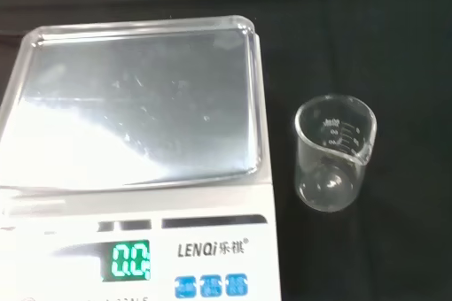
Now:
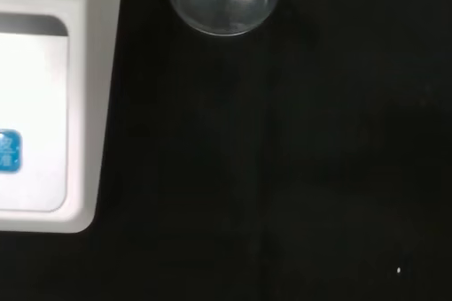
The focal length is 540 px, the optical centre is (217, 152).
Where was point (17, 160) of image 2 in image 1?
[246, 289]
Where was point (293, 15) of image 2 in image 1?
[368, 195]
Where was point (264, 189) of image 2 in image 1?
[372, 298]
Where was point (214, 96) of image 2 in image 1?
[332, 246]
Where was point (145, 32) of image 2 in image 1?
[286, 213]
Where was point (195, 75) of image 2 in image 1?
[319, 235]
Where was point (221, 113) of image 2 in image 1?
[338, 256]
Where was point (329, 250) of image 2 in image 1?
out of view
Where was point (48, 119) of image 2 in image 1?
[260, 266]
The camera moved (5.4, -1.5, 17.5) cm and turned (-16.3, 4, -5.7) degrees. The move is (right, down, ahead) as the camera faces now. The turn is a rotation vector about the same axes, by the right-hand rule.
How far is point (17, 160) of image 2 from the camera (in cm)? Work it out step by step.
In image 1: (246, 289)
Lens distortion: small
Without the rotation = (246, 289) rotated by (16.3, -4, 5.7) degrees = (202, 133)
Parallax in x = 202 - 17 = 185 px
Pixels from centre = 202 - 217 = -15 px
Depth = (focal length * move right - pixels from centre * move ahead) / parallax = (540 * 5.4 - (-15) * 17.5) / 185 = (2916 - (-262.5)) / 185 = 3178.5 / 185 = 17.2 cm
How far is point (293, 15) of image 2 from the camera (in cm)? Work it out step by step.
In image 1: (368, 195)
Lens distortion: small
Without the rotation = (368, 195) rotated by (16.3, -4, 5.7) degrees = (332, 54)
Parallax in x = 332 - 293 = 39 px
Pixels from centre = 332 - 217 = 115 px
Depth = (focal length * move right - pixels from centre * move ahead) / parallax = (540 * 5.4 - 115 * 17.5) / 39 = (2916 - 2012.5) / 39 = 903.5 / 39 = 23.2 cm
